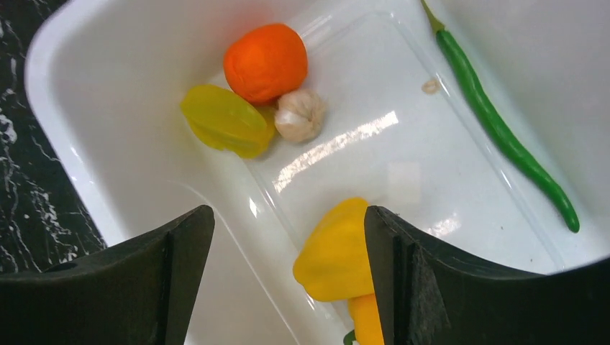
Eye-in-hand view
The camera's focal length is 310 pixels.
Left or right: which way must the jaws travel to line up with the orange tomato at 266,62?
Left.
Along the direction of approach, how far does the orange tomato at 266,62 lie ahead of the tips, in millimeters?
145 millimeters.
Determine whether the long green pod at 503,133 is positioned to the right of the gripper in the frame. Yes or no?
Yes.
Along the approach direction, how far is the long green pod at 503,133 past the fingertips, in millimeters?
112 millimeters.
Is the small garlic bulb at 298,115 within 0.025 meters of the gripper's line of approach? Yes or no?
No.
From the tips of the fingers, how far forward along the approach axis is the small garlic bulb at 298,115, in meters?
0.128 meters.
